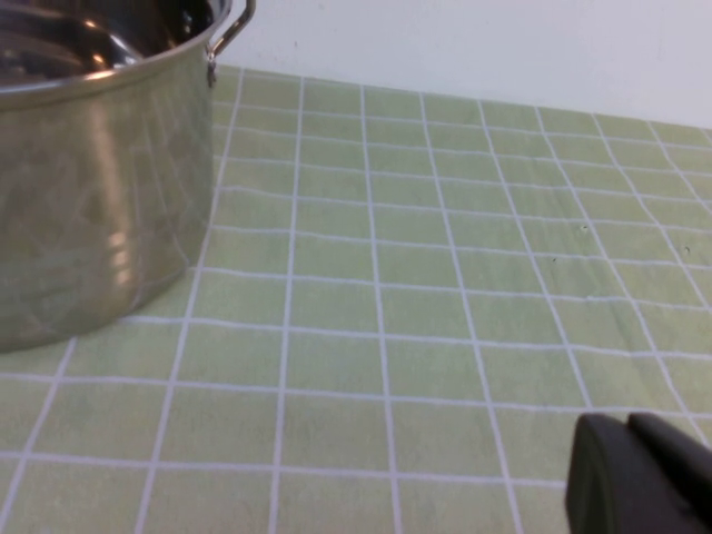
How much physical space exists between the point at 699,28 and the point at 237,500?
506 mm

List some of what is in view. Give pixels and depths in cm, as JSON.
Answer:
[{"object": "pot", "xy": [90, 167], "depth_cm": 26.6}]

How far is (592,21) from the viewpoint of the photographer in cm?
53.4

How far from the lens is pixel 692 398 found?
0.35 meters

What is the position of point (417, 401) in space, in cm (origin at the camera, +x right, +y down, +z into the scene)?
(3.1, 5.8, 32.5)

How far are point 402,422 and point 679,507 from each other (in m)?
0.23

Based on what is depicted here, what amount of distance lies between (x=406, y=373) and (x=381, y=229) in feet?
0.38

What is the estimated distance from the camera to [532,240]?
437 millimetres

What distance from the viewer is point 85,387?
11.87 inches

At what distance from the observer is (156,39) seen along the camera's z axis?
386 millimetres

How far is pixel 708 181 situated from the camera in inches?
20.89

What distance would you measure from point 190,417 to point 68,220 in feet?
0.32

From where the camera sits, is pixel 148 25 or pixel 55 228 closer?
pixel 55 228

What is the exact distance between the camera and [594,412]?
1.106 ft

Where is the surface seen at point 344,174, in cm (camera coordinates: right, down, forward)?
(-0.7, -7.4, 46.2)

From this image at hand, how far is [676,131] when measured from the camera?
0.59m

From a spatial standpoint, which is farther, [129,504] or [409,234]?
[409,234]

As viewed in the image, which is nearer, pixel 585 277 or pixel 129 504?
pixel 129 504
